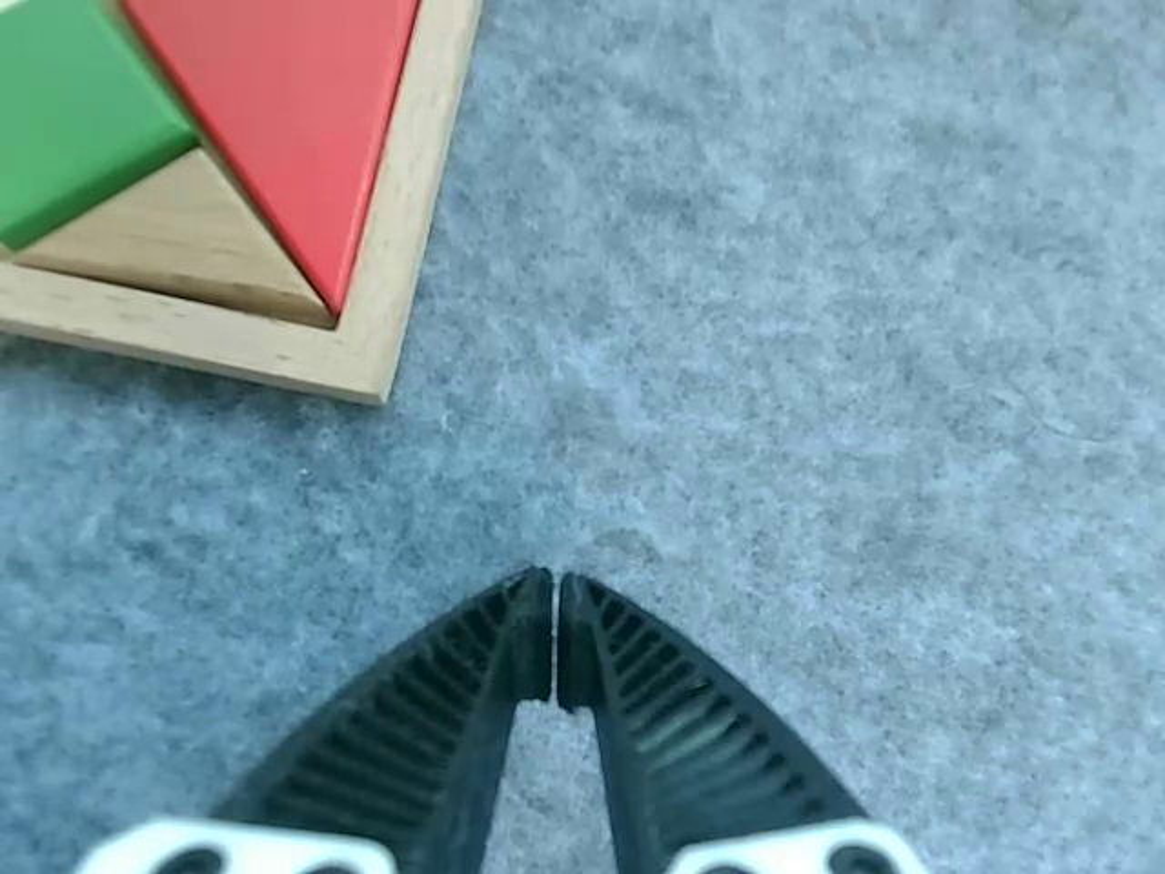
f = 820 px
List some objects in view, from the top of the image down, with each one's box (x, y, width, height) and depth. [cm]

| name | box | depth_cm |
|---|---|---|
| red triangle block | [124, 0, 295, 313] | 13.9 |
| green block | [0, 0, 195, 249] | 13.4 |
| wooden puzzle tray | [0, 0, 481, 404] | 13.7 |
| natural wood triangle block | [16, 149, 317, 177] | 13.4 |

